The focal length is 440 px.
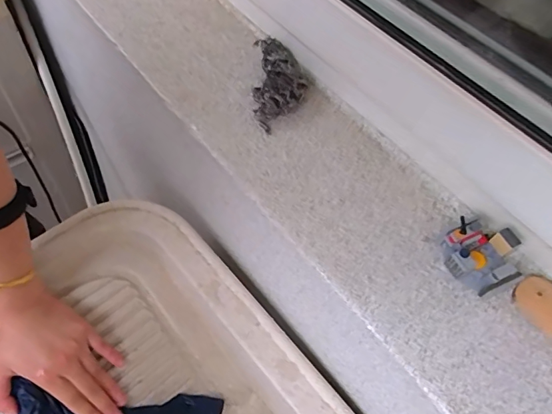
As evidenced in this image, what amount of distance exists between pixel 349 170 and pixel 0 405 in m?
0.416

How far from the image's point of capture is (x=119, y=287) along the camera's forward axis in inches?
20.48

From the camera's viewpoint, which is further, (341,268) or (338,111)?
(338,111)

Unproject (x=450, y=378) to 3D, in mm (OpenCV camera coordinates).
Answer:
(127, 126, 340)

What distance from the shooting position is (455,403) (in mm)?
332

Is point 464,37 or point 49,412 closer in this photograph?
point 464,37

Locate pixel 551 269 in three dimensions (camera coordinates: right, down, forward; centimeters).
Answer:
(21.5, 4.9, 37.2)

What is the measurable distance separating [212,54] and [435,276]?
1.058 feet

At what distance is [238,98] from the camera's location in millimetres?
461

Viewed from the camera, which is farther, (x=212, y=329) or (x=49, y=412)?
(x=212, y=329)

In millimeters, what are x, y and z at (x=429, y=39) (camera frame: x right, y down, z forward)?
(123, -135, 372)

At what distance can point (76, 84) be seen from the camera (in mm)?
781

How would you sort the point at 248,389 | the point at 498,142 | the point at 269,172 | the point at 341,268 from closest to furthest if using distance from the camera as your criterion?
the point at 498,142, the point at 341,268, the point at 269,172, the point at 248,389

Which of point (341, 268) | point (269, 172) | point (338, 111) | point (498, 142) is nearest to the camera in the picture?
point (498, 142)

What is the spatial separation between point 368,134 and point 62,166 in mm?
624

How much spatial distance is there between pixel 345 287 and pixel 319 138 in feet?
0.503

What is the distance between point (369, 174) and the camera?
1.395 ft

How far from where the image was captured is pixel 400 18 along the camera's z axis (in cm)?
37.9

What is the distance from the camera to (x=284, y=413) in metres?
0.482

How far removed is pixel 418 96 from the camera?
377 mm

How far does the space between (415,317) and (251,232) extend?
17.1 cm

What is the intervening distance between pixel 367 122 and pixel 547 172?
167 mm

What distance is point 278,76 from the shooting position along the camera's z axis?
45.3 cm
